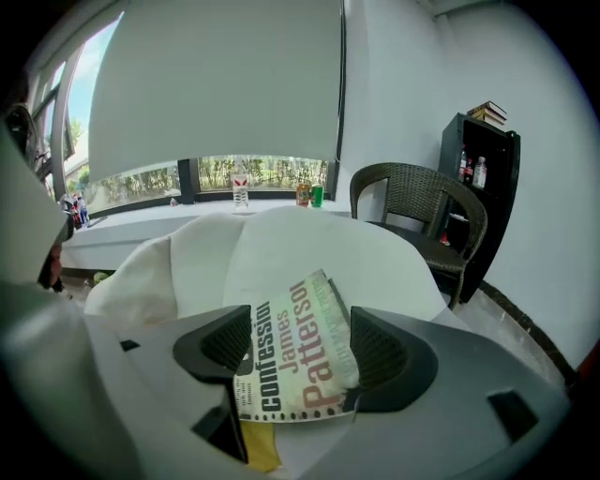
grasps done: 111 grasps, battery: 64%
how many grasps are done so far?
111 grasps are done so far.
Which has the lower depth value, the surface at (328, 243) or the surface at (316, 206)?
The surface at (328, 243)
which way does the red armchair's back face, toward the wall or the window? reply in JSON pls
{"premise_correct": false, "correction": "The armchair is dark brown or black, not red."}
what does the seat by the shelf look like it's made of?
It looks like woven wicker or rattan.
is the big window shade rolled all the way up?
No, it's pulled down over most of the window.
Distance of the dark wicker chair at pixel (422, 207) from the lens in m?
0.538 m
